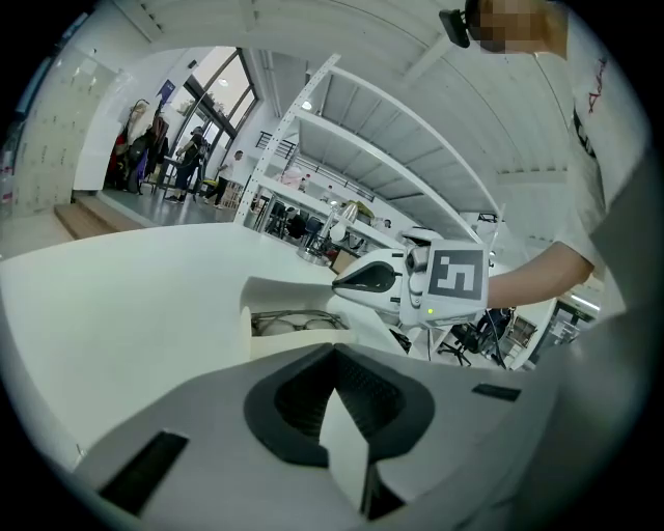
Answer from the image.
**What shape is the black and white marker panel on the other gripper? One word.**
Square

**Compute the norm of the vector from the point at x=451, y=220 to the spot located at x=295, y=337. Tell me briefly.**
roughly 136.0 cm

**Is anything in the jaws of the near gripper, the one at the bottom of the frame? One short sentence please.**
Yes, a thin white piece of something is between its black jaws.

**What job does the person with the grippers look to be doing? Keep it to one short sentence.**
They seem to be handling a pair of glasses in a white case or tray using two hand-held grippers.

